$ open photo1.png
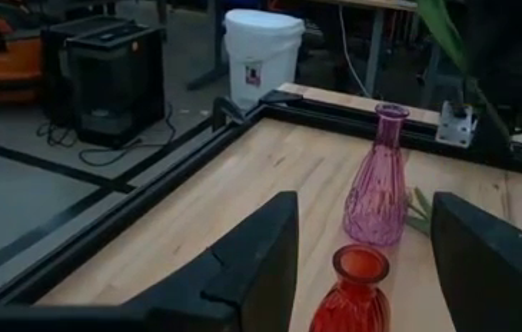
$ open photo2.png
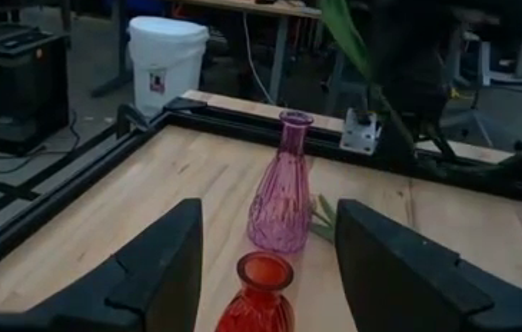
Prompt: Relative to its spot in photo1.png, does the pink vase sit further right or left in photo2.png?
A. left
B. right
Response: A.

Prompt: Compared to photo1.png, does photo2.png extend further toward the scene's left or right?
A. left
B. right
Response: B.

